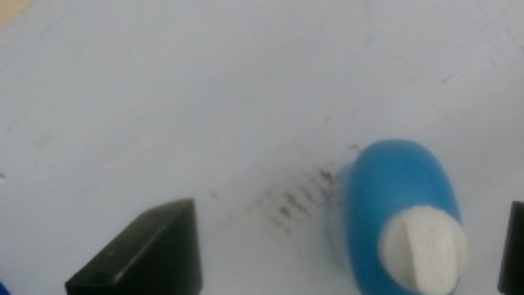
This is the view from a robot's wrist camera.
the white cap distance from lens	151 millimeters
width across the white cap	33 millimeters
